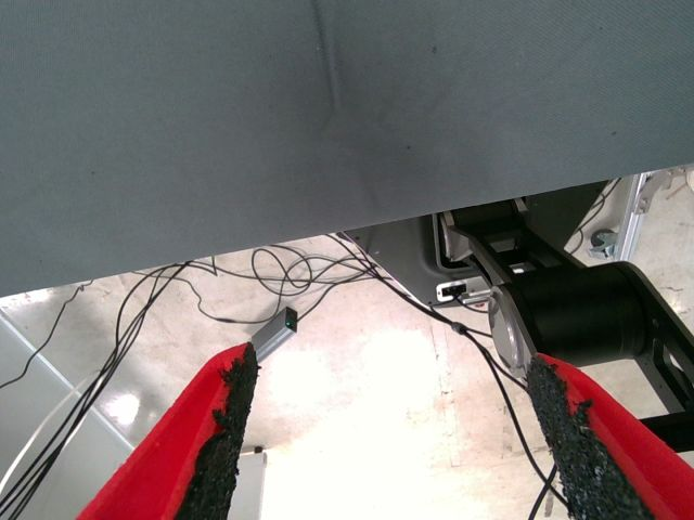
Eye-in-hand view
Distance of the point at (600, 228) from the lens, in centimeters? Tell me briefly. In camera coordinates, the point at (600, 228) has a depth of 130.9 cm.
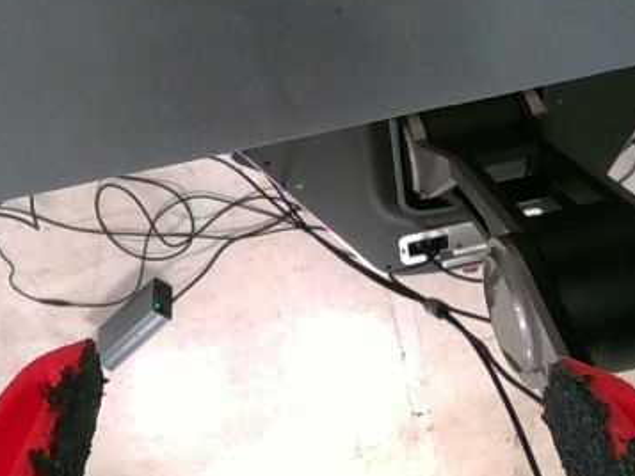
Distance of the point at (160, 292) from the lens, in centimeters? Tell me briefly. In camera coordinates, the point at (160, 292) has a depth of 143.2 cm.
